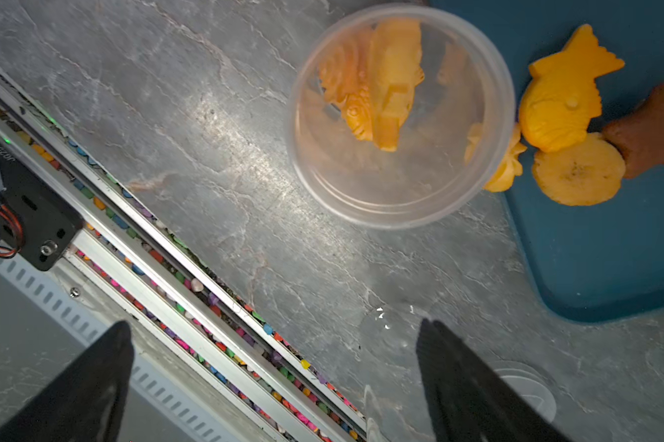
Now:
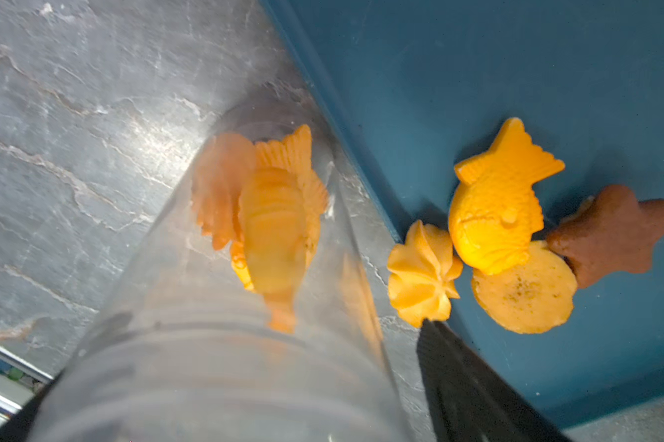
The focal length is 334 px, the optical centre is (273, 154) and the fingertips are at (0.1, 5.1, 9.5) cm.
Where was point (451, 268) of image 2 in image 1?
[517, 144]
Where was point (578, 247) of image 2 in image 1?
[630, 132]
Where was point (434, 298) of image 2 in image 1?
[501, 165]
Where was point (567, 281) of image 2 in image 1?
[617, 166]
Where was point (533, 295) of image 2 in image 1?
[586, 175]
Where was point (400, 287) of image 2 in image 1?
[475, 151]
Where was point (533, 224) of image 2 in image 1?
[592, 110]
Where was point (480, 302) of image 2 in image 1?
[538, 179]
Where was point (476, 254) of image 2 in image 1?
[541, 131]
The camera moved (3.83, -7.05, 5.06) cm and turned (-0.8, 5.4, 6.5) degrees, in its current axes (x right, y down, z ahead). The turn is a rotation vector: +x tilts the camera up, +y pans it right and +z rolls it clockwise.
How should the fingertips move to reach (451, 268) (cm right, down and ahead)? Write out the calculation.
Match in image 1: (517, 144)
Lens distortion: small
Corrected for the turn = (517, 144) rotated by (0.8, -5.4, -6.5) degrees = (469, 116)
Parallax in y = 116 − 268 = -152 px
Pixels from centre = 116 − 154 = -38 px
Depth = (focal length × move down − pixels from centre × move ahead) / parallax = (334 × (-7.05) − (-38) × 5.06) / (-152) = (-2354.7 − (-192.28)) / (-152) = -2162.42 / (-152) = 14.2 cm
Right of the camera ≈ 7.6 cm
Down from the camera ≈ 4.5 cm
From the fingertips = (right, down, depth) − fingertips = (7.6, 4.5, 14.2) − (0.1, 5.1, 9.5) = (7.5, -0.6, 4.7) cm
Would closing now pinch that exact spot? no
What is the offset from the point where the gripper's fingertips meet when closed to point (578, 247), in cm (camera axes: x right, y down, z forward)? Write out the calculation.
Match in image 1: (630, 132)
Lens distortion: small
Corrected for the turn = (630, 132) rotated by (0.8, -5.4, -6.5) degrees = (565, 94)
Parallax in y = 94 − 247 = -153 px
Pixels from centre = 94 − 154 = -60 px
Depth = (focal length × move down − pixels from centre × move ahead) / parallax = (334 × (-7.05) − (-60) × 5.06) / (-153) = (-2354.7 − (-303.6)) / (-153) = -2051.1 / (-153) = 13.4 cm
Right of the camera ≈ 12.3 cm
Down from the camera ≈ 3.5 cm
From the fingertips = (right, down, depth) − fingertips = (12.3, 3.5, 13.4) − (0.1, 5.1, 9.5) = (12.2, -1.6, 3.9) cm
Would closing now pinch that exact spot? no
